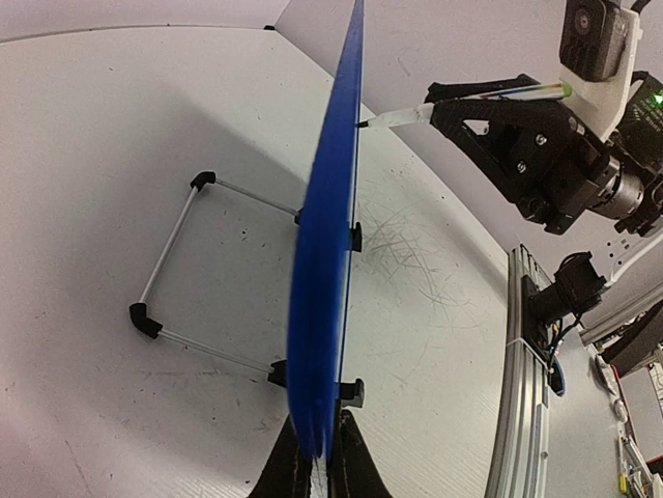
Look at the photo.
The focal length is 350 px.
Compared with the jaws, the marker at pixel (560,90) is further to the right in the image.
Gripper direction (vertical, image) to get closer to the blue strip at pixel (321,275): up.
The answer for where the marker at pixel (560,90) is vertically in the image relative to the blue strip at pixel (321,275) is up.
